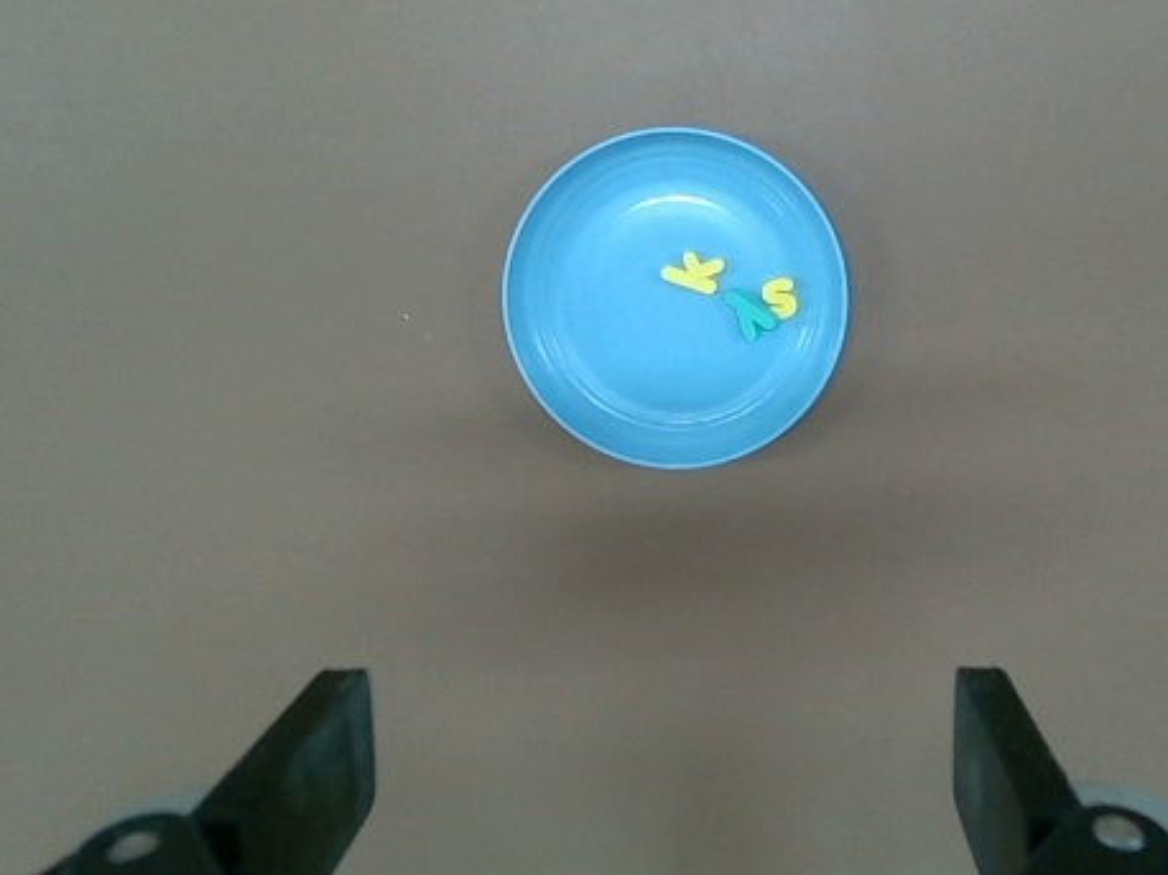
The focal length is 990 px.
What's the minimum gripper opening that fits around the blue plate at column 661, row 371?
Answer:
about 19.6 cm
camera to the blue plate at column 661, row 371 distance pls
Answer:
about 58.7 cm
